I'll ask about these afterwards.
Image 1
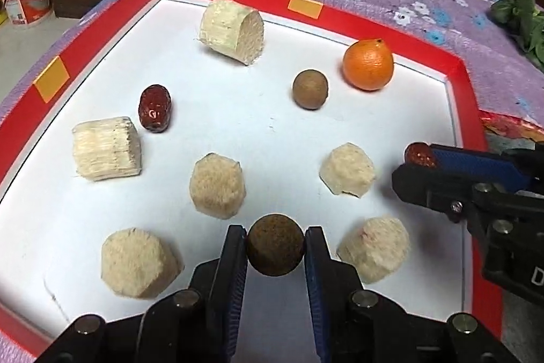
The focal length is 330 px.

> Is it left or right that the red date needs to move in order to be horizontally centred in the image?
right
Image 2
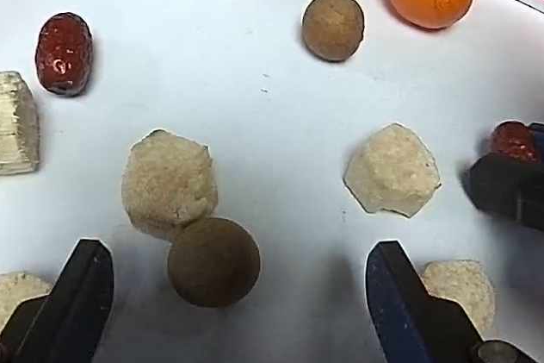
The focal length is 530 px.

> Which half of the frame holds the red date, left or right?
left
